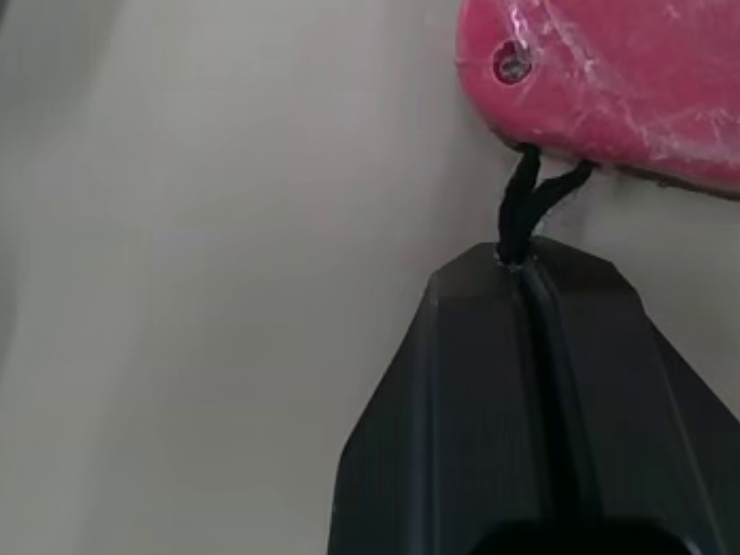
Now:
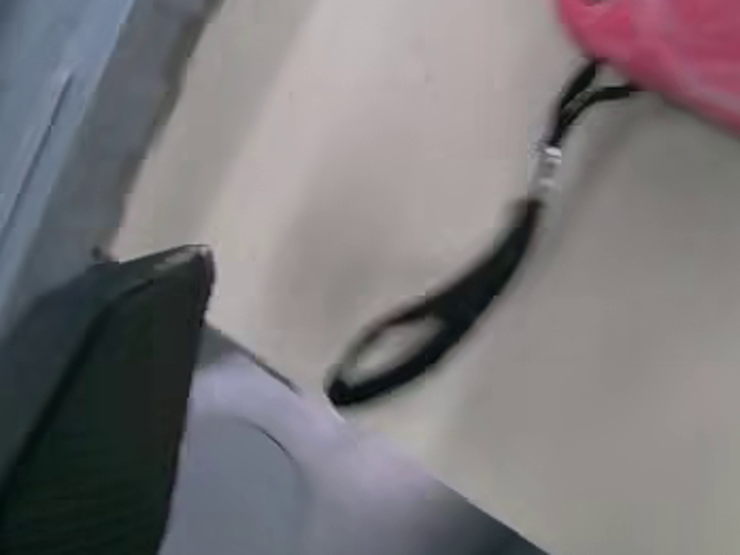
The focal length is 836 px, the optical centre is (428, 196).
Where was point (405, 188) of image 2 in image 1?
out of view
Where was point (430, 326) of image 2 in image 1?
out of view
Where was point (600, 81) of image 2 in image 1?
moved
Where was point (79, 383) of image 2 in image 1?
on the gripper
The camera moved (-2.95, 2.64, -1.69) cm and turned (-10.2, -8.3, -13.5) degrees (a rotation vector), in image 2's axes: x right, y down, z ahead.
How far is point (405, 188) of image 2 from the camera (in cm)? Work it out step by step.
In image 1: out of view, so can't triangulate
Estimated depth ≈ 13.8 cm
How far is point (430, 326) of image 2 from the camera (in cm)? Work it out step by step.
In image 1: out of view, so can't triangulate
Estimated depth ≈ 13.3 cm
